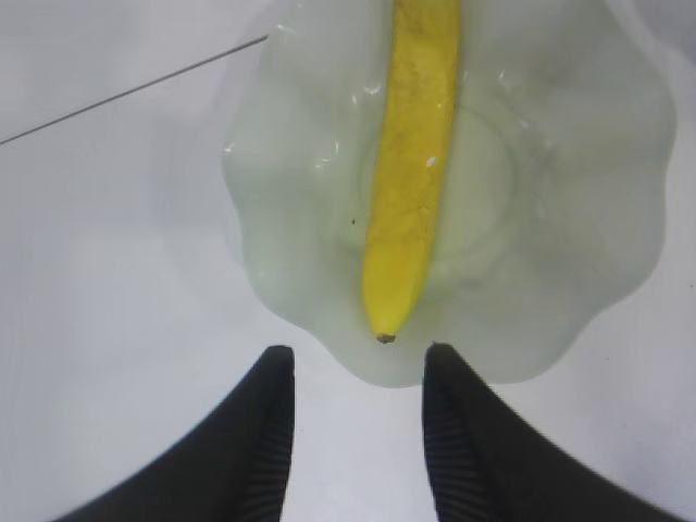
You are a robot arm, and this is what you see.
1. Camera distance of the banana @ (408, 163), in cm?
28.3 centimetres
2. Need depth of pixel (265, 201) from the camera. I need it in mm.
286 millimetres
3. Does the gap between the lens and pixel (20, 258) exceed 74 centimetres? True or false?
false
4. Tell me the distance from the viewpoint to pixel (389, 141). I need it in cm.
28.7 centimetres
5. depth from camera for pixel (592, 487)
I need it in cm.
6.8 centimetres
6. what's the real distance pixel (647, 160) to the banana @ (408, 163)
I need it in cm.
11.3 centimetres
